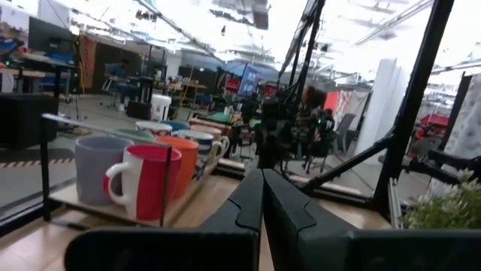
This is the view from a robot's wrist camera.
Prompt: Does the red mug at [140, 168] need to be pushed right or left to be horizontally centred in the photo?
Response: right

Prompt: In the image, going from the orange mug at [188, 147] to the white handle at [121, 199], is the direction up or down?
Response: down

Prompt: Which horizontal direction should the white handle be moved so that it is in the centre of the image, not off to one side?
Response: right

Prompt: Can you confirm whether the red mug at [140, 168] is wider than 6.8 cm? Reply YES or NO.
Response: YES.

